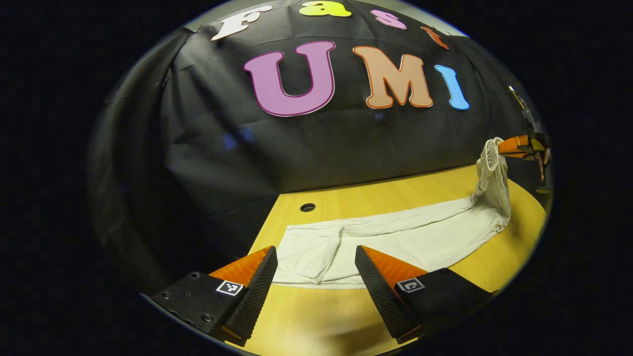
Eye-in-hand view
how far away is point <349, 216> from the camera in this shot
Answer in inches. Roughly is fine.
18 in
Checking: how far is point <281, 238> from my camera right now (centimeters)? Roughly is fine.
40 cm
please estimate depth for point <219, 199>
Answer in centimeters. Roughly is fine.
59 cm
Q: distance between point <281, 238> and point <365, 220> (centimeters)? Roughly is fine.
23 cm
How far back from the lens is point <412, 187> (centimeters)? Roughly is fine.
53 cm
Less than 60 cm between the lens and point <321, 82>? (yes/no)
Yes
